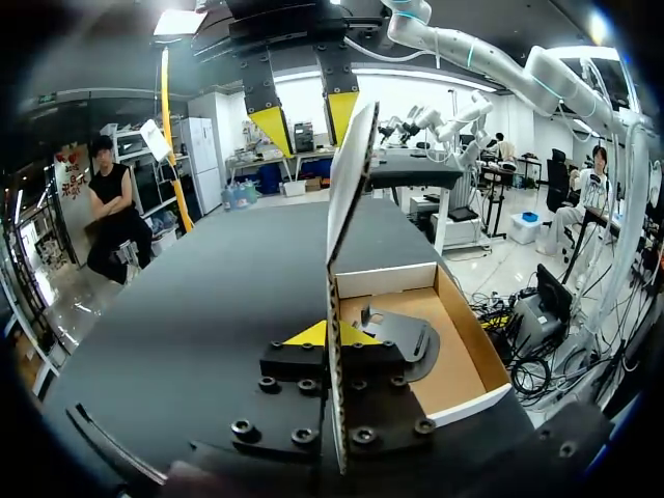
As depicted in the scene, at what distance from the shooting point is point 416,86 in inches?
148.19

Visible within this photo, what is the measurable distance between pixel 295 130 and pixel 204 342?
14.802 feet

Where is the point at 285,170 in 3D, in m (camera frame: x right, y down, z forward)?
(-1.005, -1.530, 4.337)

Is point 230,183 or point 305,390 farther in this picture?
point 230,183

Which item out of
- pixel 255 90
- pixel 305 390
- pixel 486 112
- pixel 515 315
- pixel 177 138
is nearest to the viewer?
pixel 305 390

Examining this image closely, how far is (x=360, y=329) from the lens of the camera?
215mm

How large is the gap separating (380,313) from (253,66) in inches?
10.10

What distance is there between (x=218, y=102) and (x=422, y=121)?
4.520 m

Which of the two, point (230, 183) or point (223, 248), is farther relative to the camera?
point (230, 183)

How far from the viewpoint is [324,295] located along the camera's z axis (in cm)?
29.9

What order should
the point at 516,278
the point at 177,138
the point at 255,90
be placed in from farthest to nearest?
1. the point at 177,138
2. the point at 516,278
3. the point at 255,90

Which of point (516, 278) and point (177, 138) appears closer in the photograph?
point (516, 278)

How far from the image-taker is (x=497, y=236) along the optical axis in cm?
184.3

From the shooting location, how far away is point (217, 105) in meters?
3.544

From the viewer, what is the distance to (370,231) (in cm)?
47.0

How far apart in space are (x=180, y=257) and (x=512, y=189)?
5786 millimetres

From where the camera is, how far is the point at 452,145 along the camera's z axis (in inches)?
67.40

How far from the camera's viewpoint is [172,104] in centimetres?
292.5

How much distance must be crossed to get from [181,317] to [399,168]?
136.1cm

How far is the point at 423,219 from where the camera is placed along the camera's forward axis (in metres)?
1.950

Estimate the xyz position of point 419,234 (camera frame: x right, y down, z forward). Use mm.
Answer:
(180, -18, 437)

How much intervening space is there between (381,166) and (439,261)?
1223mm

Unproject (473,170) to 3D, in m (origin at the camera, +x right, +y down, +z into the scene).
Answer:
(1.251, -0.655, 1.596)
